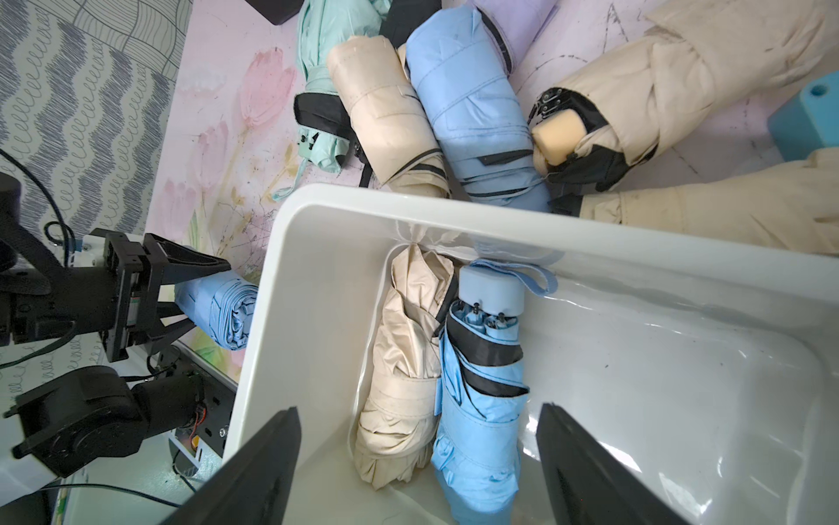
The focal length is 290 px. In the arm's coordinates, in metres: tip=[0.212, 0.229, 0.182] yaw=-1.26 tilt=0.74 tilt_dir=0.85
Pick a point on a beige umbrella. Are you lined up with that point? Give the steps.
Beige umbrella: pixel (404, 363)
Going straight down, the gripper lands at: (484, 367)
Error right in the image ≈ -0.062 m
Error up in the image ≈ -0.004 m
Image right, in the arm's axes = (cos(yaw), sin(yaw)) = (cos(-1.26), sin(-1.26)) = (0.306, -0.952)
Image up, in the arm's axes = (-sin(yaw), cos(yaw)) = (0.952, 0.306)
Move = error right × image right + error up × image up = -0.062 × (0.306, -0.952) + (-0.004) × (0.952, 0.306) = (-0.023, 0.058) m
Goal = tip + move = (0.212, 0.229) + (-0.023, 0.058) = (0.189, 0.287) m
Distance to move = √((-0.023)² + 0.058²) = 0.062 m
Lined up (within 0.02 m)? 0.062 ≥ 0.02, so no
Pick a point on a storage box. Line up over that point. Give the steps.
Storage box: pixel (453, 213)
Going straight down, the gripper lands at: (484, 367)
Error right in the image ≈ 0.006 m, ignoring height (the point only appears left of the landing spot because of the viewpoint)
Error up in the image ≈ 0.072 m
Image right, in the arm's axes = (cos(yaw), sin(yaw)) = (cos(-1.26), sin(-1.26)) = (0.306, -0.952)
Image up, in the arm's axes = (-sin(yaw), cos(yaw)) = (0.952, 0.306)
Move = error right × image right + error up × image up = 0.006 × (0.306, -0.952) + 0.072 × (0.952, 0.306) = (0.070, 0.016) m
Goal = tip + move = (0.212, 0.229) + (0.070, 0.016) = (0.282, 0.245) m
Distance to move = √(0.070² + 0.016²) = 0.072 m
Lined up already (within 0.02 m)? 0.072 ≥ 0.02, so no
